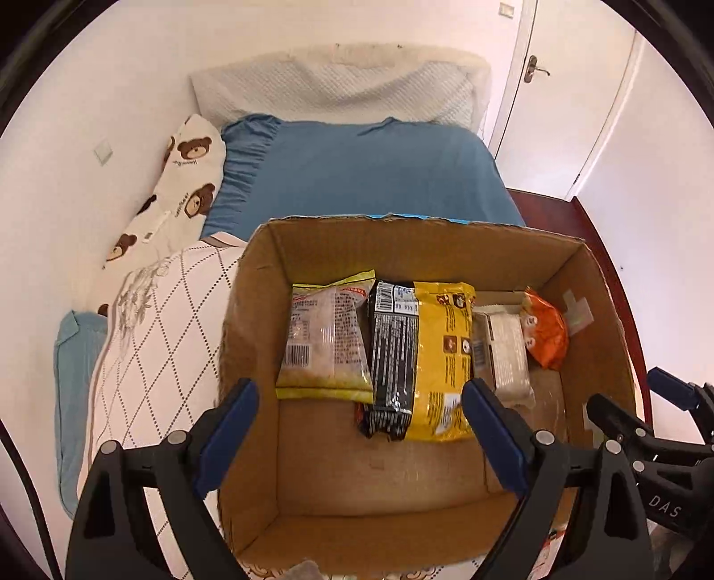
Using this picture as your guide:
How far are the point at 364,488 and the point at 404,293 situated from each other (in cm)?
19.4

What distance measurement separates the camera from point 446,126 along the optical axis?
1169mm

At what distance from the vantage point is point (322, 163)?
101.6 centimetres

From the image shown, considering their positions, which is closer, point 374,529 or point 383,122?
point 374,529

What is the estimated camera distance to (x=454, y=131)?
3.754 ft

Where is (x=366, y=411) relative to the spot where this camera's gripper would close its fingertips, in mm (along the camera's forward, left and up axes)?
(93, -5, -57)

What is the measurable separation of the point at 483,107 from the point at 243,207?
132.5 cm

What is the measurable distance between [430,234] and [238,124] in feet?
4.784

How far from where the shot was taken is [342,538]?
0.512ft

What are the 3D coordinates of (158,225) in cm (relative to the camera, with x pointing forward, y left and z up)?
(80.6, 77.4, 30.3)

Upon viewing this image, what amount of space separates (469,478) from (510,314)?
17.5 cm

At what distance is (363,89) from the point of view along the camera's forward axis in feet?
3.464

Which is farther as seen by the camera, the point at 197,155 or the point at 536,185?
the point at 536,185

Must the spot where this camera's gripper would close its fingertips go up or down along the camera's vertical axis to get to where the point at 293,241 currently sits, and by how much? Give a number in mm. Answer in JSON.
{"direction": "up", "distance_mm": 89}

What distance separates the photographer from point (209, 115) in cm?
108.9

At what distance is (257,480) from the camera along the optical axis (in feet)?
0.554

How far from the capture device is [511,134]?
129.7cm

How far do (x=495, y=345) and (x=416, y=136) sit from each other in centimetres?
121.4

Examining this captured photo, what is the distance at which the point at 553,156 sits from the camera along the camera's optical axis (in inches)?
53.99

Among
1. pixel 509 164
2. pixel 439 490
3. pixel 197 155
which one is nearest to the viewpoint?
pixel 439 490

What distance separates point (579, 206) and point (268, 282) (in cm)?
245.5

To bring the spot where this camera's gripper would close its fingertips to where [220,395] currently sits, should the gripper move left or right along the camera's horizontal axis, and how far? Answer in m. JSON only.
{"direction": "left", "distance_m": 0.088}

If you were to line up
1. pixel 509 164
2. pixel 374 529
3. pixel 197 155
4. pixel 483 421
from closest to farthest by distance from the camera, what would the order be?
pixel 483 421 → pixel 374 529 → pixel 197 155 → pixel 509 164

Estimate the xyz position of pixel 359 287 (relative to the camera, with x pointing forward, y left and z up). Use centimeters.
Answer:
(25.2, 0.1, 1.6)

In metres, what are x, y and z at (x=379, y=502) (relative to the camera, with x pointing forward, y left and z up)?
(0.205, -0.017, -0.184)

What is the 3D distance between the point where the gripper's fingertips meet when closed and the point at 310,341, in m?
0.112
